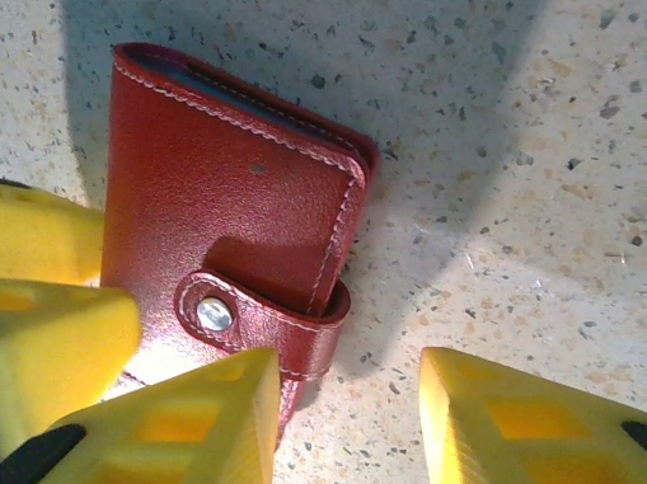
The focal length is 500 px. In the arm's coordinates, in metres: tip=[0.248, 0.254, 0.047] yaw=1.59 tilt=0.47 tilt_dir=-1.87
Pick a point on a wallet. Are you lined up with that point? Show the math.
Wallet: at (235, 201)
Going straight down, the gripper lands at: (414, 281)
Error right in the picture ≈ -0.037 m
Error up in the picture ≈ 0.023 m
Picture right, in the arm's axes = (cos(yaw), sin(yaw)) = (cos(1.59), sin(1.59)) = (-0.019, 1.000)
Picture up, in the arm's axes = (-sin(yaw), cos(yaw)) = (-1.000, -0.019)
Move = error right × picture right + error up × picture up = -0.037 × (-0.019, 1.000) + 0.023 × (-1.000, -0.019) = (-0.022, -0.037) m
Target = tip + move = (0.248, 0.254) + (-0.022, -0.037) = (0.226, 0.217) m
Distance to move = √((-0.022)² + (-0.037)²) = 0.043 m
Lined up (within 0.02 m)? 0.043 ≥ 0.02, so no
